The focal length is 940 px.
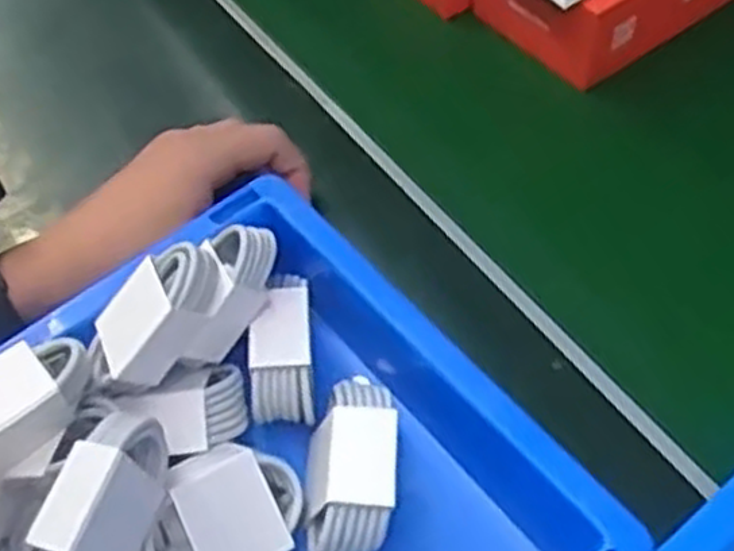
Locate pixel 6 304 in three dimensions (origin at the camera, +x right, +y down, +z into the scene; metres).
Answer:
(-0.157, 0.012, 0.402)

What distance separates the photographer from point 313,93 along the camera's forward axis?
0.541m

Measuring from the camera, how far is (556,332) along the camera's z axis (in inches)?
16.99

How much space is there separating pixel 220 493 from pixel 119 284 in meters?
0.091

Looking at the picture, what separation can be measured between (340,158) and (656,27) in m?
0.194

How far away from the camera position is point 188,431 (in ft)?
1.219

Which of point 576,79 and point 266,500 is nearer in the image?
point 266,500

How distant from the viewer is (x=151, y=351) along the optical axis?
34.7 centimetres

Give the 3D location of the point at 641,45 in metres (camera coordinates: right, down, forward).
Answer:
(0.153, -0.129, 0.530)

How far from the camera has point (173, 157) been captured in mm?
445

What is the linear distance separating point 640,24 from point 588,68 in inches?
1.48

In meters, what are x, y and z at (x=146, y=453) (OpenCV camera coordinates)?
(-0.078, 0.061, 0.333)

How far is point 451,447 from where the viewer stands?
0.391 metres

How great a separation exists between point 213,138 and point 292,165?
0.041 metres

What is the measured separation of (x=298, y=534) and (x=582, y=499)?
4.25 inches

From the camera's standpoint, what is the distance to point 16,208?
0.488m

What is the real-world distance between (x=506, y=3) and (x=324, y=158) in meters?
0.142

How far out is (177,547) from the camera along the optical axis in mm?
355

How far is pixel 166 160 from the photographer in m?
0.445
